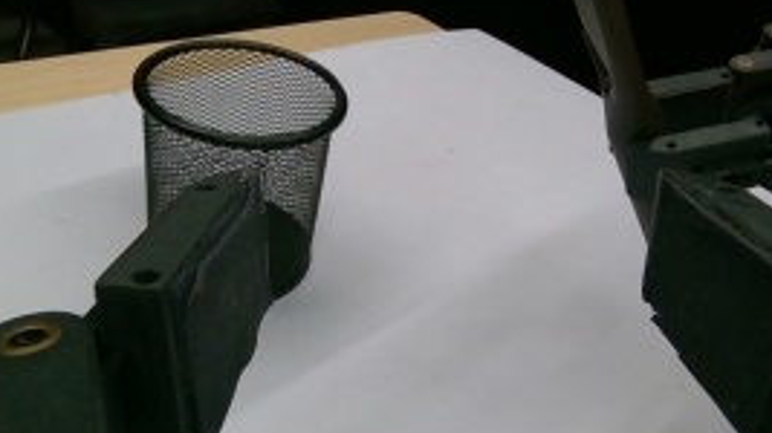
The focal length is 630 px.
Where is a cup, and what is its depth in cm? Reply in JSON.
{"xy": [241, 105], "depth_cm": 30.8}
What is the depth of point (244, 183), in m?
0.10
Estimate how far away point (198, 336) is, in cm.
7.7
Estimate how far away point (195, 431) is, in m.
0.08
